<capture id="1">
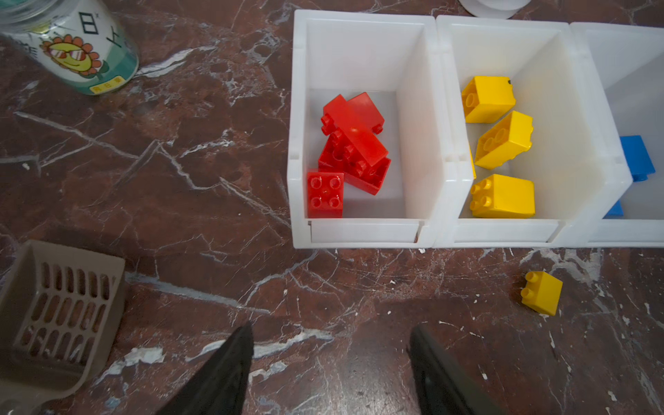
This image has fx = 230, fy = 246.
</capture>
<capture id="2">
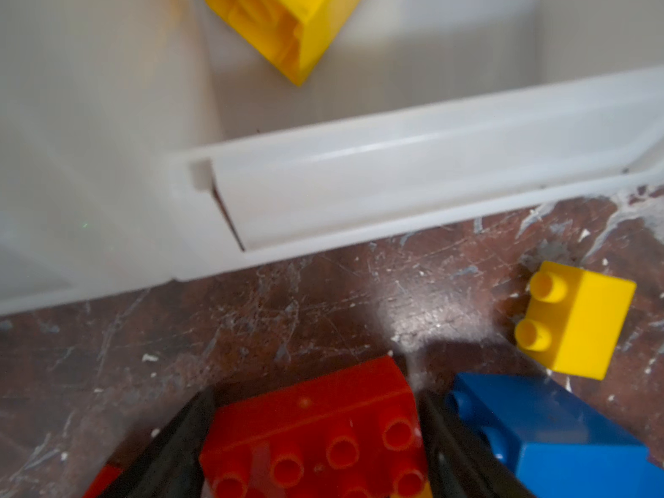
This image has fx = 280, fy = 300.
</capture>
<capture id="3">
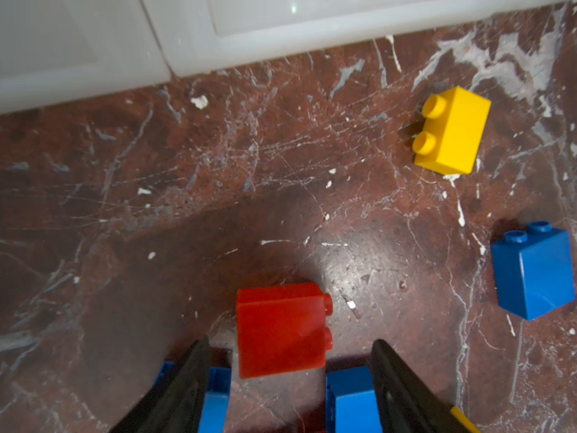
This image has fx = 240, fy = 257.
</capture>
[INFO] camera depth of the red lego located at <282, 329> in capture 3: 106 millimetres
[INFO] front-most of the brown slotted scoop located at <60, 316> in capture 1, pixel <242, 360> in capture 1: pixel <242, 360> in capture 1
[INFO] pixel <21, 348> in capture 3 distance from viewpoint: 102 millimetres
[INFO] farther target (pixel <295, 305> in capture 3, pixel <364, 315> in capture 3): pixel <364, 315> in capture 3
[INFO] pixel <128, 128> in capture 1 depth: 248 millimetres
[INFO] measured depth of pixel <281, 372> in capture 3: 108 millimetres
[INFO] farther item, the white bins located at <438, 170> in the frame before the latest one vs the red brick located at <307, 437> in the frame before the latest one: the red brick
